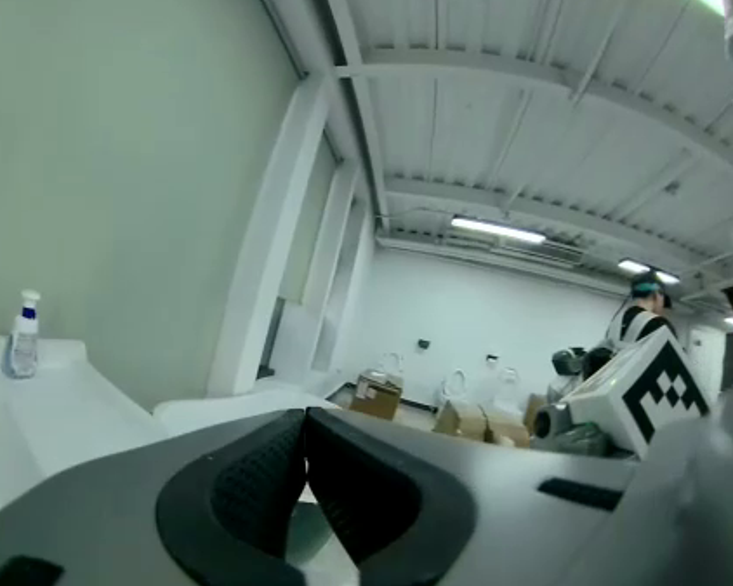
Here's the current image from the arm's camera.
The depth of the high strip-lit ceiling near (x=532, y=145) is 1.9m.
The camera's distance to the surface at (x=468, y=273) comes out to 3.9m.
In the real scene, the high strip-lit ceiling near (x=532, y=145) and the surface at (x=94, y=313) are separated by 2.9m, point to point.
